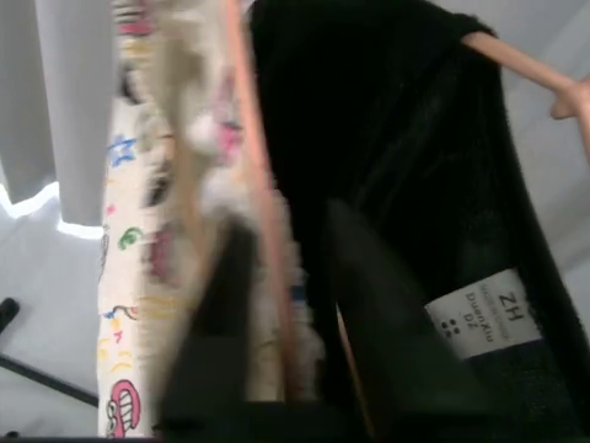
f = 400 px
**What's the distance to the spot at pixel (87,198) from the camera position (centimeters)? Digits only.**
98.4

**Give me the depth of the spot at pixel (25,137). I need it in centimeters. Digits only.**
88.7

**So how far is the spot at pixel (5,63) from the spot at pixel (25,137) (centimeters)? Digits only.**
20.2

